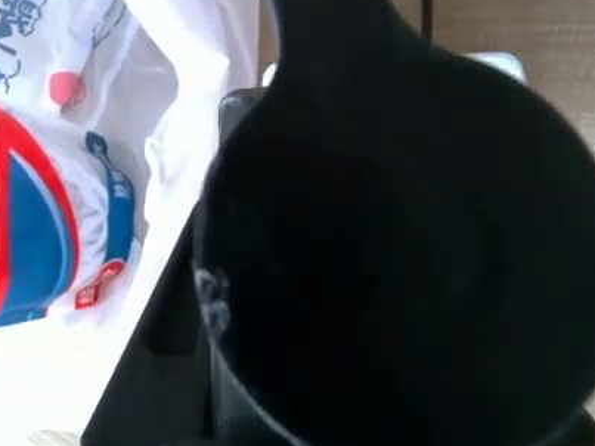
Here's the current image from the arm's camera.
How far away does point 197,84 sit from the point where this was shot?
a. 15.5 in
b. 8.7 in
b
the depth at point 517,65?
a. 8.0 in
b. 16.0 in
a
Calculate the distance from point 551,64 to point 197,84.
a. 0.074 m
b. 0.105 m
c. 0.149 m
c
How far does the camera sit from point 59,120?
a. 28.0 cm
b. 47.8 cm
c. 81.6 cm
a
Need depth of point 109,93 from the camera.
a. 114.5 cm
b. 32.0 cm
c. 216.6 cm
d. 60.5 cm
b
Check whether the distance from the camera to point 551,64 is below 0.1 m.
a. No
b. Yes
a
